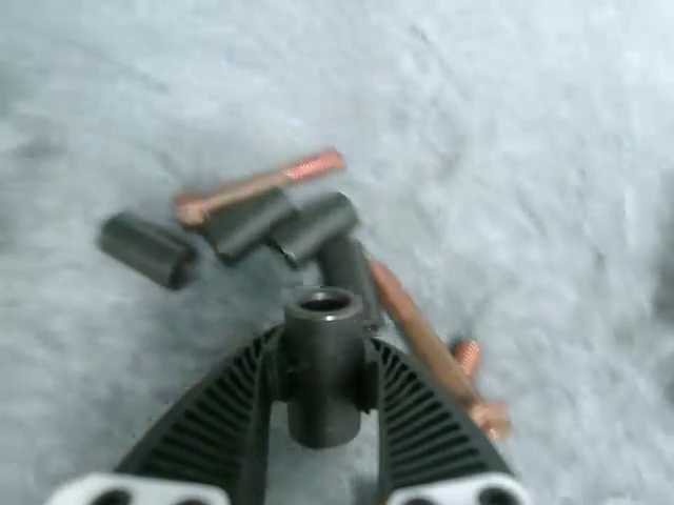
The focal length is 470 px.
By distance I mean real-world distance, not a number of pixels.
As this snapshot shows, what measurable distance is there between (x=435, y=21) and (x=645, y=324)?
0.188 m

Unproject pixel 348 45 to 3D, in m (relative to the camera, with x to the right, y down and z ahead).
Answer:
(-0.001, -0.109, 0.250)

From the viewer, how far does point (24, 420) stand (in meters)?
0.154

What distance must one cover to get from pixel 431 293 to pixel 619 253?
84mm

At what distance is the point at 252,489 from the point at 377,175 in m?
0.150

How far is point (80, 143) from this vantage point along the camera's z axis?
20.7cm

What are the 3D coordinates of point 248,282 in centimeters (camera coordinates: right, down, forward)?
(-3.9, 1.1, 18.2)

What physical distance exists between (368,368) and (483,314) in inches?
3.30

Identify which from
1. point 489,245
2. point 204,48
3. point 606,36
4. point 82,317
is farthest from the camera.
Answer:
point 606,36

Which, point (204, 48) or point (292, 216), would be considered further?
point (204, 48)

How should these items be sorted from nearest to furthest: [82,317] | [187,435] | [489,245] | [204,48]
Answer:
[187,435], [82,317], [489,245], [204,48]

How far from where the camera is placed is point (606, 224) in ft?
0.675

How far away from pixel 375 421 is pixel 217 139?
138 mm

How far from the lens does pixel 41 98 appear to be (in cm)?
21.8

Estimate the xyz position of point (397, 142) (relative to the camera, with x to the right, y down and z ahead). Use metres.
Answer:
(0.022, -0.051, 0.221)

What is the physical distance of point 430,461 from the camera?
83mm

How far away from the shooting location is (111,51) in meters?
0.236

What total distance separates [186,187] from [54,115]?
7.4cm

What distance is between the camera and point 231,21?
0.253 metres

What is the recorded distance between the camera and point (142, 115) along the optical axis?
21.7cm

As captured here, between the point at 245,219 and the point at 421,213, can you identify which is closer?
the point at 245,219

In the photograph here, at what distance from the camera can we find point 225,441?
8.7cm
